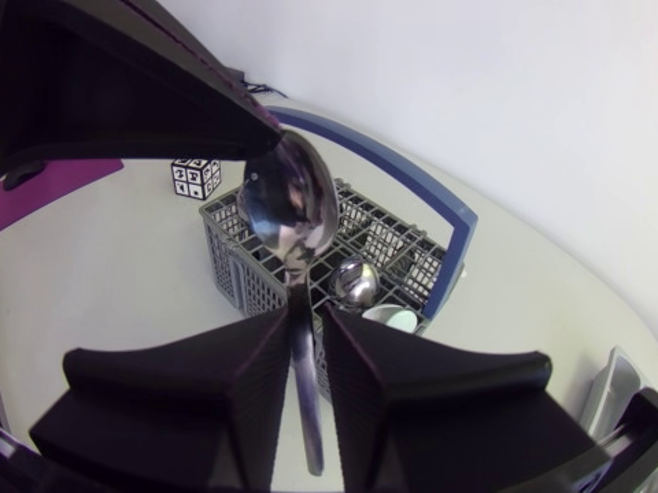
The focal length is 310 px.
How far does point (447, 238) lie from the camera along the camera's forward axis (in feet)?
1.609

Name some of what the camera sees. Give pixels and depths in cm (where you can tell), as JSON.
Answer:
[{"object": "grey wire basket", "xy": [248, 266]}, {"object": "metal spoon", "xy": [288, 206], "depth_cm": 8.7}, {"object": "black wedge", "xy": [161, 96], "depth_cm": 5.1}]

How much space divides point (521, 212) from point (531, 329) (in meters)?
0.310

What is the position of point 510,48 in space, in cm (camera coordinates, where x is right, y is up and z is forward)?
(35.8, 37.2, 43.4)

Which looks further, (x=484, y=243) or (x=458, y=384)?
(x=484, y=243)

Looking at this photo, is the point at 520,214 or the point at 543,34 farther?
the point at 520,214

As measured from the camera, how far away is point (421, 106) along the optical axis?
2.077 feet

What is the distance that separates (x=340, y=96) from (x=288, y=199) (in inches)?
30.81

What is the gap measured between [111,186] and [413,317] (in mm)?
552

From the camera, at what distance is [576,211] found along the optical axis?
19.30 inches

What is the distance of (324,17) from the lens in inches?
25.90

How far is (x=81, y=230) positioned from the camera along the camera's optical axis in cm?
38.1

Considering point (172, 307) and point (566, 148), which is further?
point (566, 148)

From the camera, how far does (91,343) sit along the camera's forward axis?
26.8 cm

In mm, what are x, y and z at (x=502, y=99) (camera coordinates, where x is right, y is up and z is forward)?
(352, 288, 504)

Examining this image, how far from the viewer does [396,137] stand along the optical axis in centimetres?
71.8

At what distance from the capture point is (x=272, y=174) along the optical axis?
8.5 centimetres

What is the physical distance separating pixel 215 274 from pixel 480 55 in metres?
0.617
